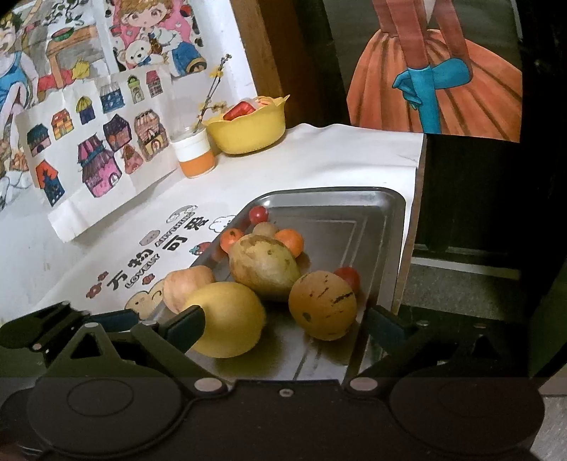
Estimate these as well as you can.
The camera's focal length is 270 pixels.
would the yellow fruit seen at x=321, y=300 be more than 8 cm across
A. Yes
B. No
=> B. No
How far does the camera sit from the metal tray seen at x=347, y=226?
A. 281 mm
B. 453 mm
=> A. 281 mm
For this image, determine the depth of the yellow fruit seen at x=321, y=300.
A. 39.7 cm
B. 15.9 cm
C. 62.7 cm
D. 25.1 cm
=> B. 15.9 cm
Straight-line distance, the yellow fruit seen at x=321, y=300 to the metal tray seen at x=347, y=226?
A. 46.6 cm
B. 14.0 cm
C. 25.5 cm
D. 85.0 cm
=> B. 14.0 cm
